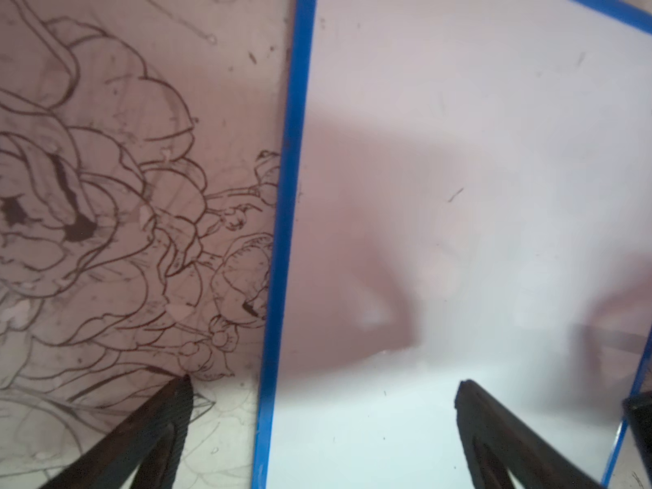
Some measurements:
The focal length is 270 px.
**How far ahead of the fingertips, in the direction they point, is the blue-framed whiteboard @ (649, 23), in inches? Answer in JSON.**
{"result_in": 3.0}

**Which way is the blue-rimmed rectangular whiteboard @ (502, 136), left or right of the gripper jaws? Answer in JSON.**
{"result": "right"}

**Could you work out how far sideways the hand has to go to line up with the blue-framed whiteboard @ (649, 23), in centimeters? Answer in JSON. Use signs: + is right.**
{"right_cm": 13.4}

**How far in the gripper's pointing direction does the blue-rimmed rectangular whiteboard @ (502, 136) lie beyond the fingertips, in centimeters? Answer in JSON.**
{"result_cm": 4.9}

